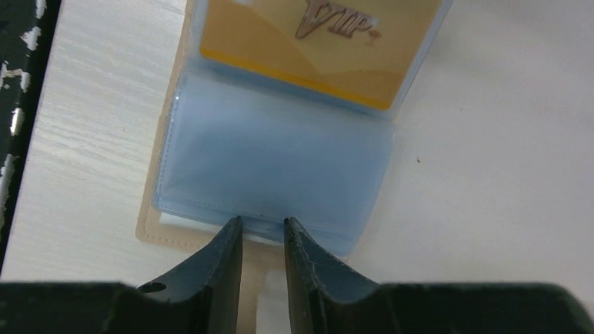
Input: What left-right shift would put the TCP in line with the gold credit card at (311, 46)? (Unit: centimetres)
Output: 2.0 to the right
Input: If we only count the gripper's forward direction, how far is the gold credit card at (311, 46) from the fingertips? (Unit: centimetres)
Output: 4.6
